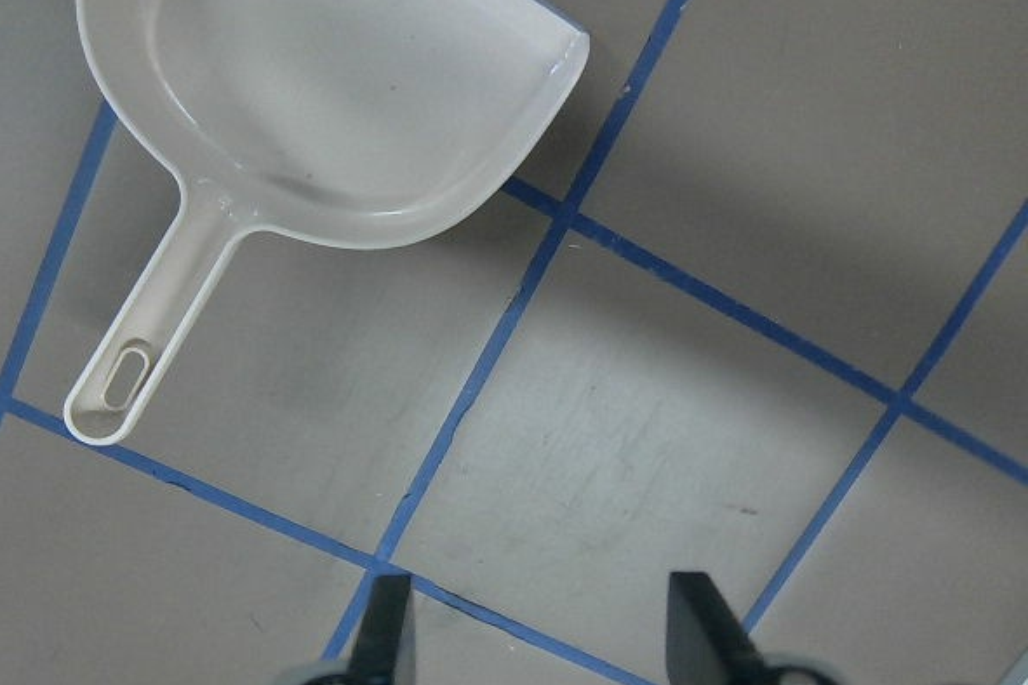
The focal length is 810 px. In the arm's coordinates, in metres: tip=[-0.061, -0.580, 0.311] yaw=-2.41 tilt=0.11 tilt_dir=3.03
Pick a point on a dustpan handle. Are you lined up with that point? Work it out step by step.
Dustpan handle: at (106, 402)
Where the gripper would land: (476, 318)
Gap right in the picture: about -0.181 m
Gap up in the picture: about -0.023 m
Picture right, in the arm's axes = (cos(yaw), sin(yaw)) = (cos(-2.41), sin(-2.41)) = (-0.744, -0.668)
Picture up, in the arm's axes = (-sin(yaw), cos(yaw)) = (0.668, -0.744)
Move = gap right * picture right + gap up * picture up = -0.181 * (-0.744, -0.668) + (-0.023) * (0.668, -0.744) = (0.119, 0.138) m
Goal = tip + move = (-0.061, -0.580) + (0.119, 0.138) = (0.058, -0.442) m
Length of the move = sqrt(0.119^2 + 0.138^2) = 0.182 m
Lined up (within 0.02 m)? 0.182 >= 0.02, so no
